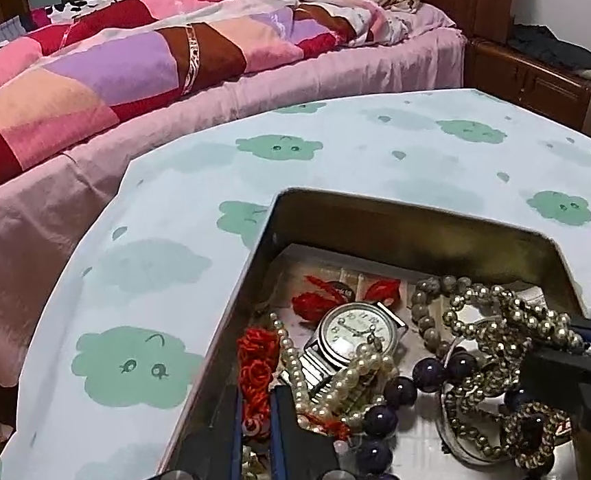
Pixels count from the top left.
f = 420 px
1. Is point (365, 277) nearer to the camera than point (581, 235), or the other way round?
point (365, 277)
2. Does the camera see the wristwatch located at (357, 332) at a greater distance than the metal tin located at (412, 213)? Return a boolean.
False
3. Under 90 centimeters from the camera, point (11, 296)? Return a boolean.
True
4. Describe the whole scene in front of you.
An open metal container holding beaded jewellery, a watch and some red stringy material sits on a white surface with a green pattern. Behind it is what looks like a bed with pink fabric and a colourful patchwork cover. Dark parts of a gripper reach in at the bottom and right edges.
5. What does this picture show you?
It shows an open metal container of beads and other jewellery on a white surface with green patches, with colourful bedding behind it.
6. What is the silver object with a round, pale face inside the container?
It is a wristwatch.
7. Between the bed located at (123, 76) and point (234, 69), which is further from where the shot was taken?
point (234, 69)
